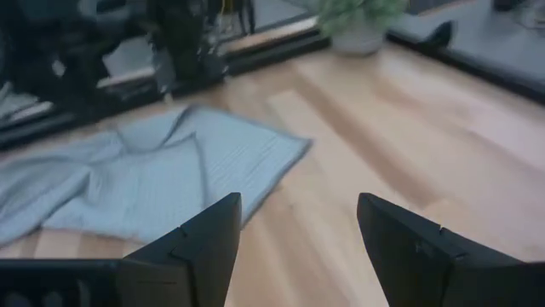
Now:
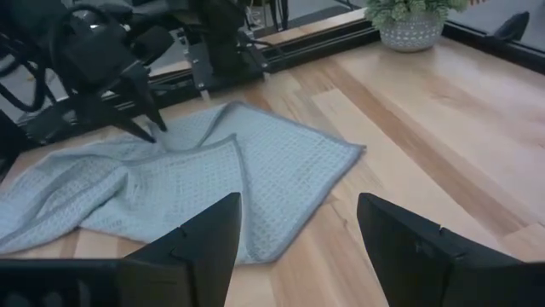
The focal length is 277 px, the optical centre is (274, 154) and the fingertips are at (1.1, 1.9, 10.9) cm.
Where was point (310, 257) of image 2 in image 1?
[260, 242]
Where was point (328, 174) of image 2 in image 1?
[278, 166]
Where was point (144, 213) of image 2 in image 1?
[105, 209]
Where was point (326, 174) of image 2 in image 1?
[277, 166]
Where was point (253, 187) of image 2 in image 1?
[210, 180]
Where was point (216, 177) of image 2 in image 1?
[176, 173]
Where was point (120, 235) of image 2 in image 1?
[82, 232]
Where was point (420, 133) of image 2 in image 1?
[361, 127]
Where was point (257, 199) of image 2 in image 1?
[213, 190]
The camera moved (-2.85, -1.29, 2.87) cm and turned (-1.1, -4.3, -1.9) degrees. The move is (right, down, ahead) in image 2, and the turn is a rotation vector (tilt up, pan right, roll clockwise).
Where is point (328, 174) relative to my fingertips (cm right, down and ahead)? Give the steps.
Match in image 1: (278, 166)
Lens distortion: small
Corrected for the turn = (278, 166) rotated by (1.1, 4.3, 1.9) degrees = (299, 161)
Shift in x = 299 - 328 = -29 px
Pixels from centre = 299 - 274 = 25 px
Depth = (focal length × move right - pixels from centre × move ahead) / shift = (277 × (-2.85) - 25 × 2.87) / (-29) = (-789.45 - 71.75) / (-29) = -861.2 / (-29) = 29.7 cm
Right of the camera = (x - centre x) × depth / focal length = (328 - 274) × 29.7 / 277 = 5.8 cm
Down from the camera = (y - centre y) × depth / focal length = (174 - 154) × 29.7 / 277 = 2.1 cm
Offset = (right, down, depth) - fingertips = (5.8, 2.1, 29.7) - (1.1, 1.9, 10.9) = (4.7, 0.2, 18.8) cm
Between the fingers? no
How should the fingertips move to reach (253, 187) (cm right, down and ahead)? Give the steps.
Match in image 1: (210, 180)
Lens distortion: small
Corrected for the turn = (210, 180) rotated by (1.1, 4.3, 1.9) degrees = (231, 173)
Shift in x = 231 - 253 = -22 px
Pixels from centre = 231 - 274 = -43 px
Depth = (focal length × move right - pixels from centre × move ahead) / shift = (277 × (-2.85) - (-43) × 2.87) / (-22) = (-789.45 - (-123.41)) / (-22) = -666.04 / (-22) = 30.3 cm
Right of the camera = (x - centre x) × depth / focal length = (253 - 274) × 30.3 / 277 = -2.3 cm
Down from the camera = (y - centre y) × depth / focal length = (187 - 154) × 30.3 / 277 = 3.6 cm
Offset = (right, down, depth) - fingertips = (-2.3, 3.6, 30.3) - (1.1, 1.9, 10.9) = (-3.4, 1.7, 19.4) cm
Between the fingers? no
